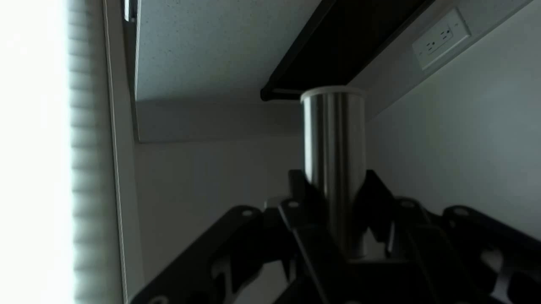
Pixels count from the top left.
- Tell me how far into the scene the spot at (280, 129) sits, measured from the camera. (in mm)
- 899 mm
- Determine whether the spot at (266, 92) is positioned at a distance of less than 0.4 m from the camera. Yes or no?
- no
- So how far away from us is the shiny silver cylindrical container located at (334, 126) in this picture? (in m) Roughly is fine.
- 0.14 m
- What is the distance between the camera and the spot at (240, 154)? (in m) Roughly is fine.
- 0.84 m
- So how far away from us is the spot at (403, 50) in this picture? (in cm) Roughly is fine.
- 77 cm
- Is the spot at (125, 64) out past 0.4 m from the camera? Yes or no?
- yes
